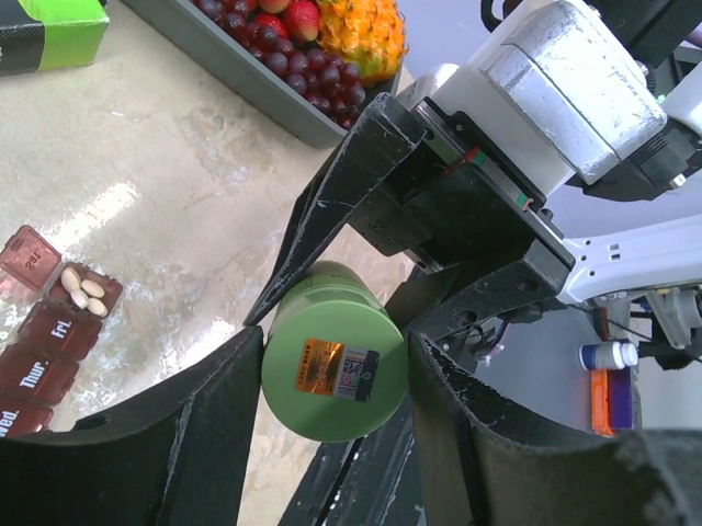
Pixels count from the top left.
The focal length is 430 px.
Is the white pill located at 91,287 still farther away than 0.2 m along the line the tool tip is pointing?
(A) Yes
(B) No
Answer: B
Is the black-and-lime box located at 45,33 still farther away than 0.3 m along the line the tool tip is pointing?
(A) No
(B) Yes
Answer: A
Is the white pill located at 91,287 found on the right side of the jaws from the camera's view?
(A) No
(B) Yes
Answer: A
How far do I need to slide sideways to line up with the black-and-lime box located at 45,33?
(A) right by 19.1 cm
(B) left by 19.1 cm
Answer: B
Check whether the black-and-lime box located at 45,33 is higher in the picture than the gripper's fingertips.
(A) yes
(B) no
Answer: A
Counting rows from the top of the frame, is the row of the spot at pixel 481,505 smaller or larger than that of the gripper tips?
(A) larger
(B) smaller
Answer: A
